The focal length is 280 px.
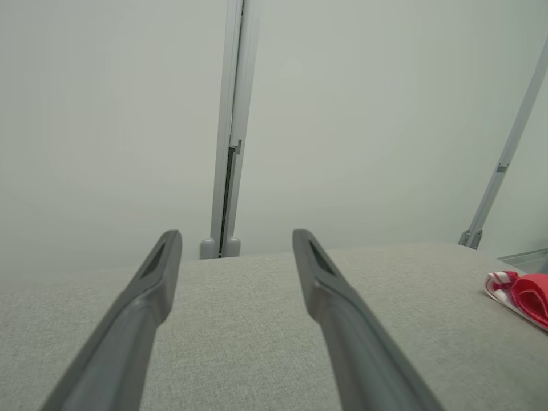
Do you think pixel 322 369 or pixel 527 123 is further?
pixel 527 123

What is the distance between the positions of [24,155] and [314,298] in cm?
66.1

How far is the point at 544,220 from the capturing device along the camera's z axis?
1382mm

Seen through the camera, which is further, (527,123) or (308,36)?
(527,123)

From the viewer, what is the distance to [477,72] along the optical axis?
896 mm

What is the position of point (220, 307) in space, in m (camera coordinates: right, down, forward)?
(-0.060, 0.113, 0.301)

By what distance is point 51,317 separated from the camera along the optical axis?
0.250 m

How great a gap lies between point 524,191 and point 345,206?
0.868 m

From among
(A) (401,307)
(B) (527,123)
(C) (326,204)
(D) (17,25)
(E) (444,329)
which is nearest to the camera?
(E) (444,329)

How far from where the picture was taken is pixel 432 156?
949 mm

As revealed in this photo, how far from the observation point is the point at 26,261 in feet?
1.836

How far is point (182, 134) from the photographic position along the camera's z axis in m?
0.612

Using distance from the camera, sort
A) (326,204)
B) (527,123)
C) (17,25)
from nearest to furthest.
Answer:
(17,25), (326,204), (527,123)

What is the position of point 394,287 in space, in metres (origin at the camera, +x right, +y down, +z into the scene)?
(0.164, 0.114, 0.401)

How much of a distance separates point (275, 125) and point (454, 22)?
0.569m

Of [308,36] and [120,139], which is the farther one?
[308,36]

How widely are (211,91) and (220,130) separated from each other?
3.35 inches

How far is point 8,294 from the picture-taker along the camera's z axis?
0.276 metres

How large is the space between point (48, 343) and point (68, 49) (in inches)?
20.06

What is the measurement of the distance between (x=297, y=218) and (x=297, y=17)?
49.0 cm

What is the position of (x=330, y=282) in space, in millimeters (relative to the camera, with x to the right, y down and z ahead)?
(15, 22, 80)

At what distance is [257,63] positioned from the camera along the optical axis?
2.058ft

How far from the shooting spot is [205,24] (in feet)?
1.825
